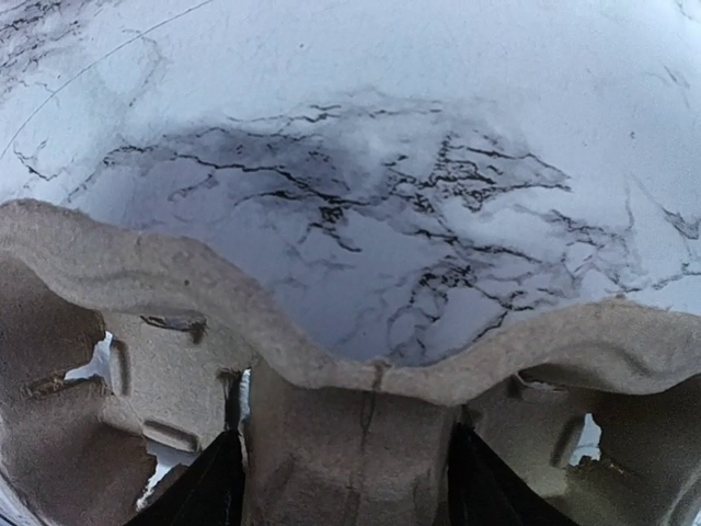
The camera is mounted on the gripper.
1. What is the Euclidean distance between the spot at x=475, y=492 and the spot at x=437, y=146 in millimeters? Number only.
85
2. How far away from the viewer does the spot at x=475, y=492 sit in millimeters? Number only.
71
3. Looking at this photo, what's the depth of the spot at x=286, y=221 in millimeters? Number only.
97
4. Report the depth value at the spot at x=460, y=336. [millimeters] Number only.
98
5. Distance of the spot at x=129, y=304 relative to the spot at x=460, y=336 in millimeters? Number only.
84
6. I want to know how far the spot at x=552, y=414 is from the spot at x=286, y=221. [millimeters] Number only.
97
